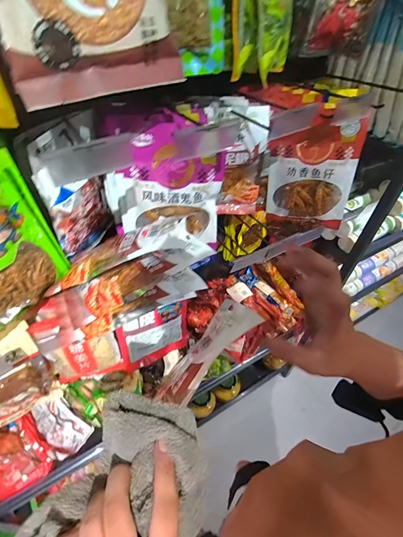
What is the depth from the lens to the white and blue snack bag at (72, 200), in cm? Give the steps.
Edges: (57, 124), (84, 252)
Real span across the line of sight ~ 25.4 cm
Span in pixels = sqrt((84 - 57)**2 + (252 - 124)**2) = 131 px
Focal length ~ 290 px
Distance = focal length * real span / span in pixels = 290 * 25.4 / 131 = 56.2 cm
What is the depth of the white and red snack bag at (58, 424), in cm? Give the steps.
Edges: (36, 401), (79, 451)
Real span across the line of sight ~ 18.9 cm
Span in pixels = sqrt((79 - 36)**2 + (451 - 401)**2) = 66 px
Distance = focal length * real span / span in pixels = 290 * 18.9 / 66 = 83.0 cm
